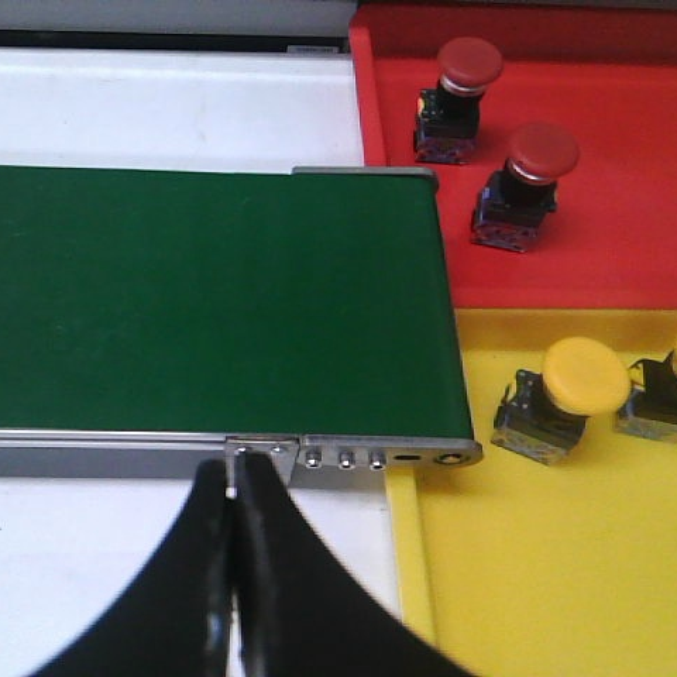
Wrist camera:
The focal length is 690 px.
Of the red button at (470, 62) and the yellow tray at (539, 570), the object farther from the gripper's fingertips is the red button.
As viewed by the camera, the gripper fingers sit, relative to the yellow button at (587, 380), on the left.
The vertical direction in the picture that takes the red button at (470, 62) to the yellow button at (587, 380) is down.
